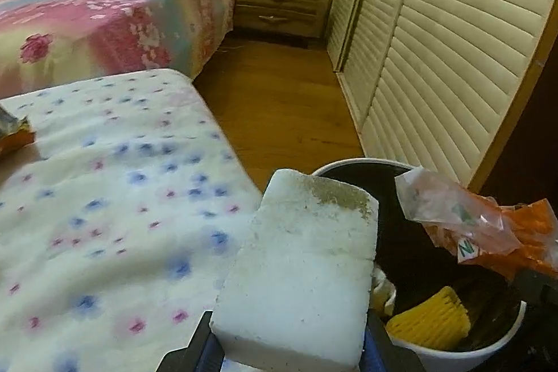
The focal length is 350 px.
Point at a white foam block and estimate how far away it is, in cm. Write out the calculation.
Location: (303, 272)
Endpoints: (231, 258), (370, 293)
Size in the image = √((370 - 231)² + (293 - 258)²) = 143 px
True size ≈ 4.7 cm
Distance = focal length · true size / size in the image = 350 · 4.7 / 143 = 11.5 cm
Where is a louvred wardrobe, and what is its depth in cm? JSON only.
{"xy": [455, 57], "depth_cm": 67.9}
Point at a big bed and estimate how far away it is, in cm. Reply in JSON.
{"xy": [57, 28], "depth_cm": 46.0}
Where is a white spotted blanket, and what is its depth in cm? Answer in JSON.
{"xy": [85, 272], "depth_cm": 16.2}
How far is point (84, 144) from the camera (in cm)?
23.5
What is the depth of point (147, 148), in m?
0.241
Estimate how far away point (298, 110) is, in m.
1.427
